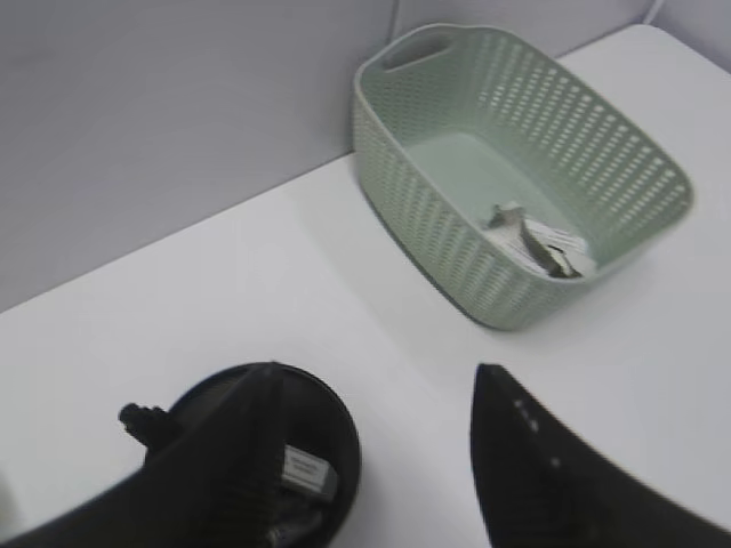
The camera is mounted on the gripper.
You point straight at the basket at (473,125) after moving eighty-four millimetres right and six millimetres up.
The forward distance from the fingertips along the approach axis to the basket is three hundred seventy-one millimetres.
